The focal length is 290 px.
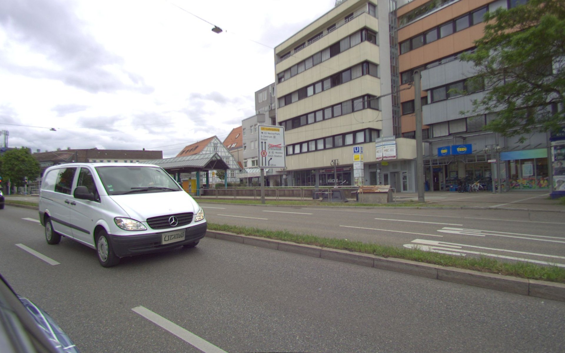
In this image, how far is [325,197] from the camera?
21.3 m

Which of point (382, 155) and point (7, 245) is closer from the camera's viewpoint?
point (7, 245)

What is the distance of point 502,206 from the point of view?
48.3 feet

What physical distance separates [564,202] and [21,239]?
23.0 m

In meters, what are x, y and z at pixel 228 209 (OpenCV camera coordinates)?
(-2.95, 1.99, 17.41)

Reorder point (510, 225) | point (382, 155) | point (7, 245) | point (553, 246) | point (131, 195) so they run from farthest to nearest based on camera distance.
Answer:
point (382, 155) → point (510, 225) → point (7, 245) → point (553, 246) → point (131, 195)

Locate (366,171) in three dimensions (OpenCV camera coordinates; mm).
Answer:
(10891, -419, 36017)

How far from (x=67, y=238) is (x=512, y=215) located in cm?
1625

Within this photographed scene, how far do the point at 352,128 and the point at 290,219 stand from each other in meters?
25.8

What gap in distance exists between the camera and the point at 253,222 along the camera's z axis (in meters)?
10.7

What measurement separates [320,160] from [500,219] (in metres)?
27.8

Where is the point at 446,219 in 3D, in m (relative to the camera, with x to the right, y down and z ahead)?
(6.70, 1.72, 11.69)

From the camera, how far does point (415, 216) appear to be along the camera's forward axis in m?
12.8

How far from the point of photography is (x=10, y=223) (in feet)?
37.3

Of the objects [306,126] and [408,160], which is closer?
[408,160]

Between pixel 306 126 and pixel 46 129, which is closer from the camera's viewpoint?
pixel 46 129

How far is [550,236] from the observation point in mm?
7849

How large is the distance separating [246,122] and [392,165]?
31.7 m

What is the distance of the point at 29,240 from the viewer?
773 cm

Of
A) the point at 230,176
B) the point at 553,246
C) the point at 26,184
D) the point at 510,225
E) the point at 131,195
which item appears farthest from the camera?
the point at 26,184

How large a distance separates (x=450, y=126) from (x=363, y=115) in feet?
29.2

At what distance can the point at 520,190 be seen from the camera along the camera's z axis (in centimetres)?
2590

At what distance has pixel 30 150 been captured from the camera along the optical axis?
74578mm
